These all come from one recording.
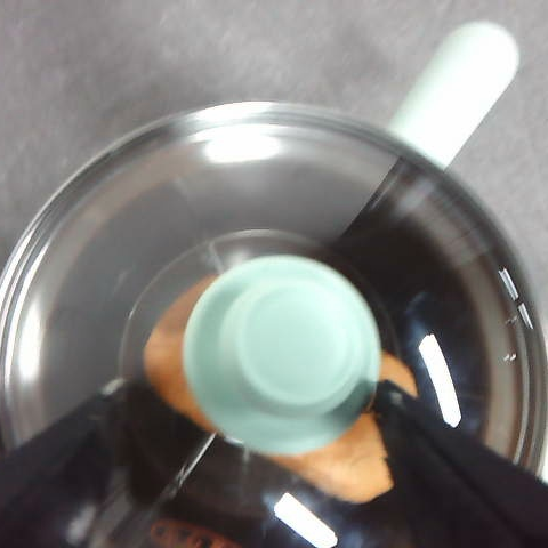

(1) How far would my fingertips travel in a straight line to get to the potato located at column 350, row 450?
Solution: 4.9 centimeters
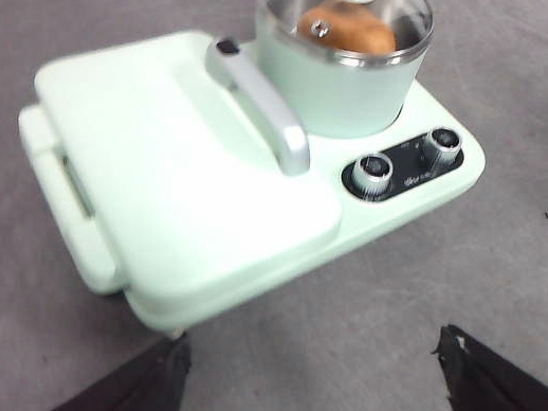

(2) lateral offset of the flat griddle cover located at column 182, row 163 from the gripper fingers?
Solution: Left: 10.2 centimeters
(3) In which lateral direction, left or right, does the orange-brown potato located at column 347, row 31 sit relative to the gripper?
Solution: Right
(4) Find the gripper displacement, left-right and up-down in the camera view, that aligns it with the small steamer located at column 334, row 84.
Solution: Right: 1.5 centimeters / up: 4.3 centimeters
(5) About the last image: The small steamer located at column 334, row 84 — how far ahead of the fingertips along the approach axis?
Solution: 30.6 centimeters
